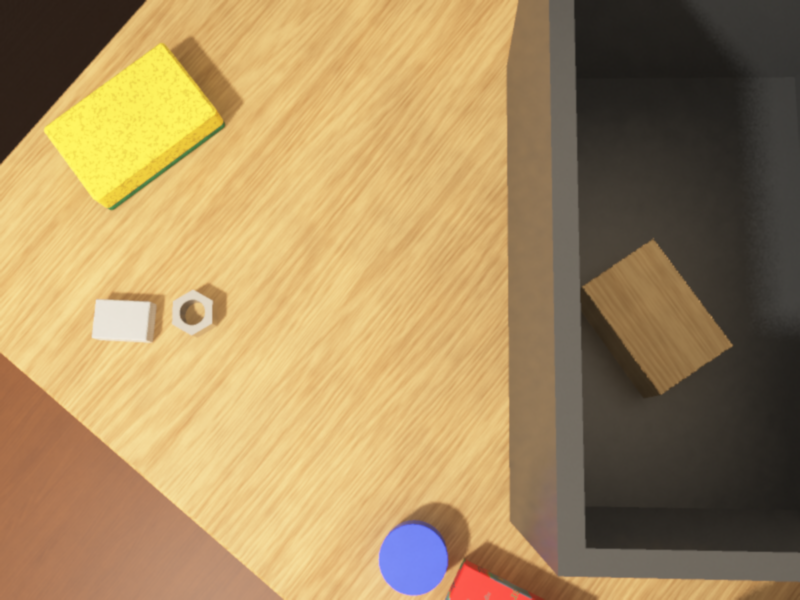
| sensor-to-block @ (124, 320) distance | 54.8 cm |
| depth of the sponge @ (134, 127) | 55.4 cm |
| sensor-to-nut @ (183, 307) distance | 55.2 cm |
| point (500, 578) distance from lens | 51.6 cm |
| sensor-to-point (748, 298) distance | 54.2 cm |
| estimated depth of point (793, 212) | 55.0 cm |
